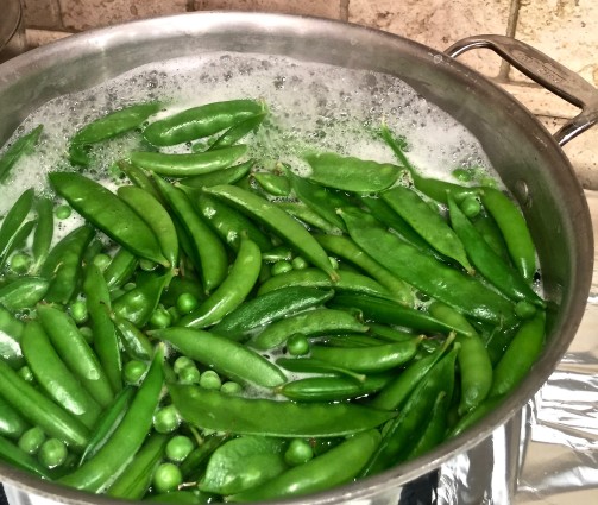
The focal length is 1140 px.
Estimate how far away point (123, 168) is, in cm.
52.5
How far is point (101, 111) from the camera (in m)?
0.55
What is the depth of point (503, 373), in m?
0.45
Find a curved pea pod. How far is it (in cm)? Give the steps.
Location: (271, 415)
Endpoints: (174, 403), (388, 420)
Span in pixels = sqrt((388 - 174)^2 + (420 - 403)^2) = 215 px
Real span ≈ 8.0 cm
Distance from the camera = focal length * real span / span in pixels = 1140 * 8.0 / 215 = 42.4 cm
